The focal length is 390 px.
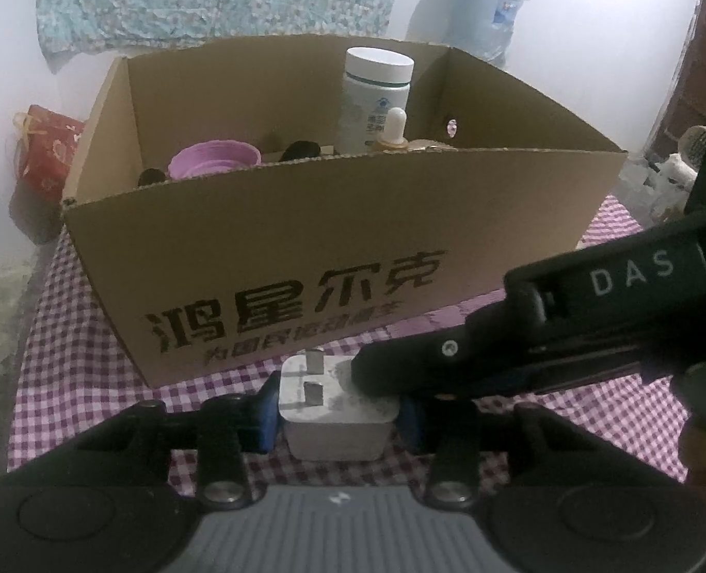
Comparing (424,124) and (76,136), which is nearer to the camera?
(424,124)

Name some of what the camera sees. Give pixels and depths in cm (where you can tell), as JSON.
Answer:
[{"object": "dropper bottle", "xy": [395, 126], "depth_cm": 19.1}, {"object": "purple bowl", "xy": [212, 159], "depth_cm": 29.5}, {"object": "white charger plug", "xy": [335, 427], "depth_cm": 11.9}, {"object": "tall white bottle", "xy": [378, 93], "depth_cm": 24.5}, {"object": "water jug", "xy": [479, 15]}, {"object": "red bag", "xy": [46, 148], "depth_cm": 62.0}]

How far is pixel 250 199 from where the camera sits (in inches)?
4.50

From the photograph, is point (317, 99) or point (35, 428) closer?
point (35, 428)

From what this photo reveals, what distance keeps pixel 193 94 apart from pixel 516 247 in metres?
0.27

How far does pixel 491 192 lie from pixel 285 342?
0.12 meters

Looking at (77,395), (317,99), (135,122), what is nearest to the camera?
(77,395)

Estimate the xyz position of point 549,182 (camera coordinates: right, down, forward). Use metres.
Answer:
(0.098, -0.052, 0.171)

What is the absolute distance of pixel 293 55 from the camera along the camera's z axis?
0.28 meters

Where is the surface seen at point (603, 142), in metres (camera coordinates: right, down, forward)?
(0.167, -0.095, 0.205)

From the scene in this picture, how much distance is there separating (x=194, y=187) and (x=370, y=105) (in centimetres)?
19.0

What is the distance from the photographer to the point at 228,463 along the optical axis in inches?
2.77

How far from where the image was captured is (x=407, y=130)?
35.7cm

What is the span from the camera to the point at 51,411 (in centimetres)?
14.6

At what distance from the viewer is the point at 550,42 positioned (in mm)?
1345

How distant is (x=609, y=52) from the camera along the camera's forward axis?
1.44 m

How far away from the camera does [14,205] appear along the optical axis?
0.67 m
